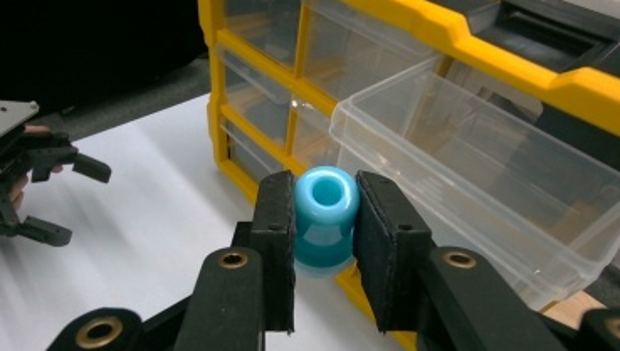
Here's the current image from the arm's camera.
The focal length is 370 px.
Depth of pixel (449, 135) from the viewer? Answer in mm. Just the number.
220

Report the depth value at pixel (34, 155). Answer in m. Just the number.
0.360

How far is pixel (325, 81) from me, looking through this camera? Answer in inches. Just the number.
12.2

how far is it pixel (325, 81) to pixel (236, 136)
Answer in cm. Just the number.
17.9

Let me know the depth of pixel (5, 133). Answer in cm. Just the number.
31.6

